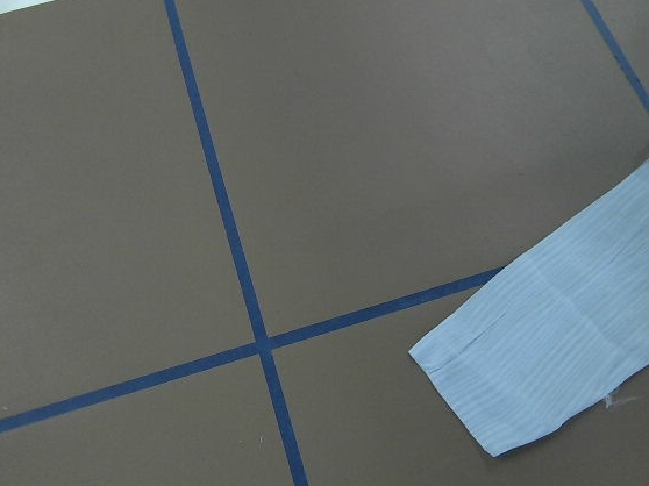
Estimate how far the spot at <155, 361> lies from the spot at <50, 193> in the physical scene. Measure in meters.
0.180 m
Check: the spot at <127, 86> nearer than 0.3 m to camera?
no
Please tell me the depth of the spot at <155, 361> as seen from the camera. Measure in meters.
0.423 m
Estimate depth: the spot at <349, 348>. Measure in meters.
0.426 m
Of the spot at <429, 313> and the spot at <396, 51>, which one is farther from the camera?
the spot at <396, 51>
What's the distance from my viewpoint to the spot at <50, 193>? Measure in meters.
0.474 m
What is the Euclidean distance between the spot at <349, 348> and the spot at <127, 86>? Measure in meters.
0.321 m
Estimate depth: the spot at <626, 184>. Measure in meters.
0.475 m
